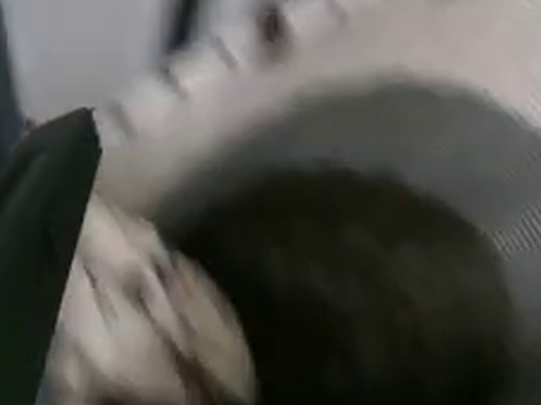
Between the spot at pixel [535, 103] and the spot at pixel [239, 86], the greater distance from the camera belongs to the spot at pixel [535, 103].
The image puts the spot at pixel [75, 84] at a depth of 0.883 meters.
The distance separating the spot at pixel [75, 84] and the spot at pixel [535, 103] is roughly 0.519 meters.
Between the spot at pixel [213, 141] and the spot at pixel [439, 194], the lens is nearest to the spot at pixel [213, 141].
